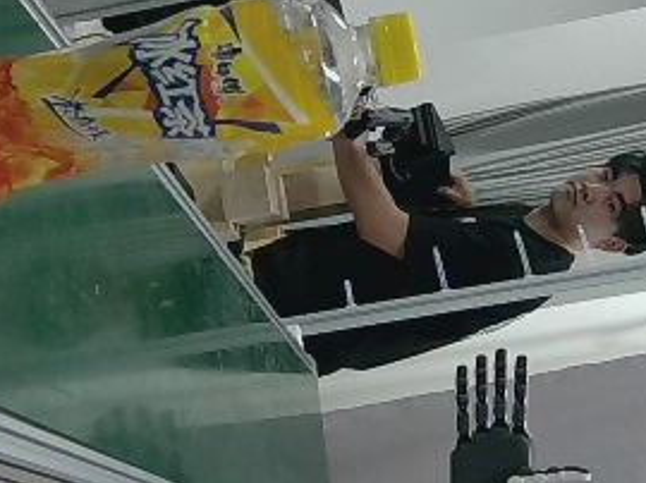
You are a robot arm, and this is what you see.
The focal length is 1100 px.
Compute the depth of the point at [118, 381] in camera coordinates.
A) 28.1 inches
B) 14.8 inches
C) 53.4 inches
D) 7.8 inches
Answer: A)
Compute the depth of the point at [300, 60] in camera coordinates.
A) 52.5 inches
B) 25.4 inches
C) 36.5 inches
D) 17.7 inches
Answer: D)
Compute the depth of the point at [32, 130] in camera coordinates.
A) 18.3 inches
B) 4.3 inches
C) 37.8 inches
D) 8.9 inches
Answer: A)
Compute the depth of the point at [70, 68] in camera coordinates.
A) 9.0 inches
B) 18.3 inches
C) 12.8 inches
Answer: B)
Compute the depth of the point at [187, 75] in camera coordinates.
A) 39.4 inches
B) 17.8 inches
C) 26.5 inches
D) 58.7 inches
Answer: B)
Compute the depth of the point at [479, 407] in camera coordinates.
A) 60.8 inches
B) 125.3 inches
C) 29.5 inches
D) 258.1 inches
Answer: A)
